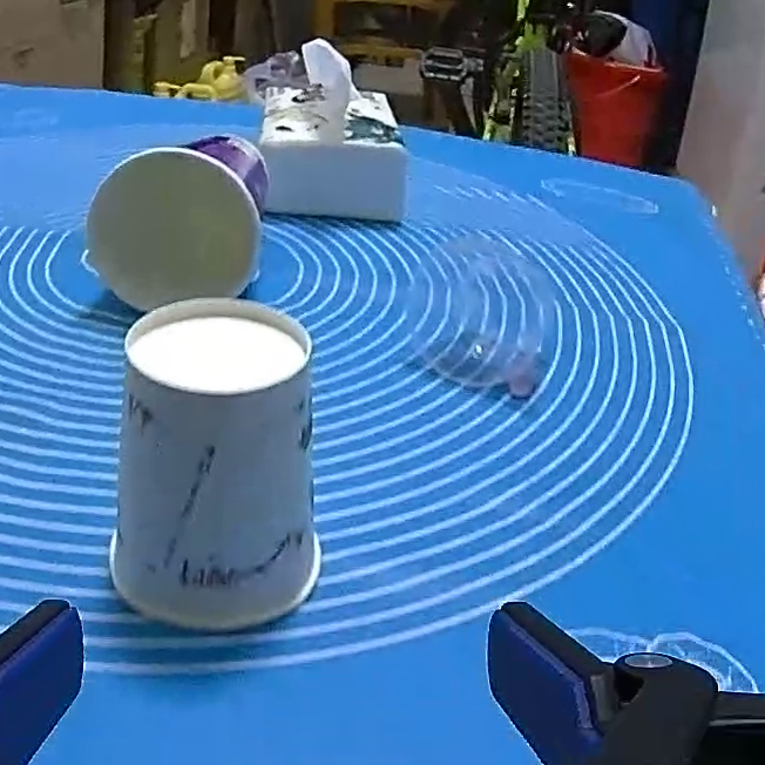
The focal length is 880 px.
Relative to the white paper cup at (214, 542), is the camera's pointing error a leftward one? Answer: No
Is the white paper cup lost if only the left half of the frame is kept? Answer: No
